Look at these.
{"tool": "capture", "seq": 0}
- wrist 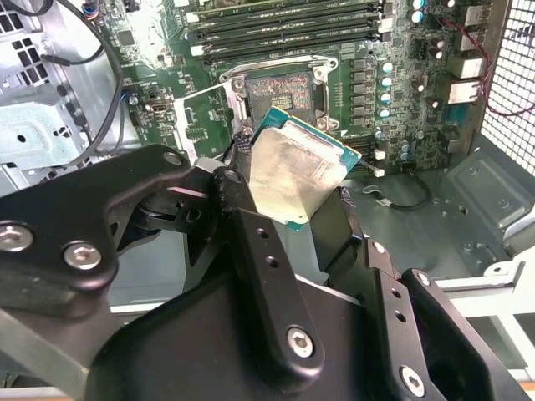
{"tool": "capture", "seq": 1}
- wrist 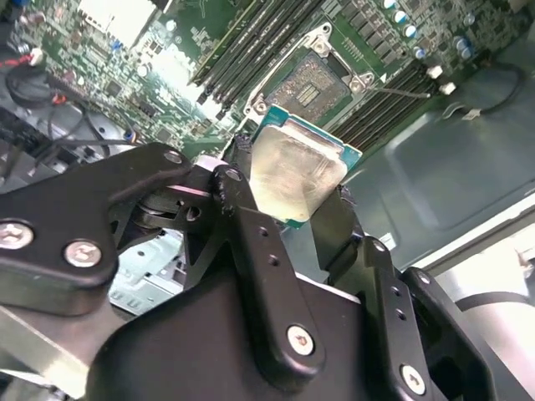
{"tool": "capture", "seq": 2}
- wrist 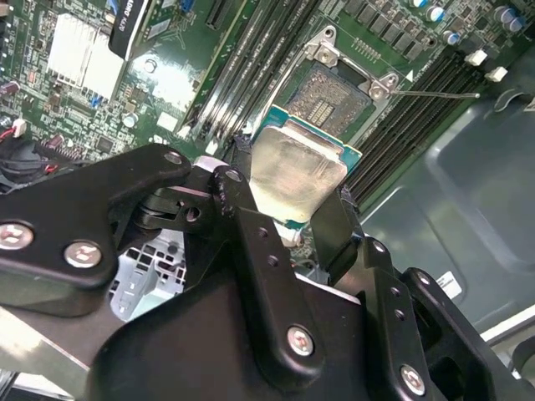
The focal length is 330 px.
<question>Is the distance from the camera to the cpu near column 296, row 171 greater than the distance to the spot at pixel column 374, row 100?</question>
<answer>Nope.</answer>
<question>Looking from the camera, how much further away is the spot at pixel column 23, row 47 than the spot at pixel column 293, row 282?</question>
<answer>148 millimeters.</answer>
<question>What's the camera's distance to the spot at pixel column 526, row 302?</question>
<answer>148 millimeters.</answer>
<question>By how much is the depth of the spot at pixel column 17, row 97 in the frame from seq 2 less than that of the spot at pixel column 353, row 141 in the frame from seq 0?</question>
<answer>77 millimeters.</answer>
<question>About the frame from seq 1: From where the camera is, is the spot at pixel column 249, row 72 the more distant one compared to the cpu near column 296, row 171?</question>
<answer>Yep.</answer>
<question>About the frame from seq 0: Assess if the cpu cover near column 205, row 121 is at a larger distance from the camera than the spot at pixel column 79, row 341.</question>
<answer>Yep.</answer>
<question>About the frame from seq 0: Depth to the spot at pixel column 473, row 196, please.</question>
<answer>256 millimeters.</answer>
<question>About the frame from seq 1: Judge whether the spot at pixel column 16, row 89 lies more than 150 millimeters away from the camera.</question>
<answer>Yep.</answer>
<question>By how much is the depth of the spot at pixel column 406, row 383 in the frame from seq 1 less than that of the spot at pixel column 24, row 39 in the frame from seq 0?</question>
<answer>208 millimeters.</answer>
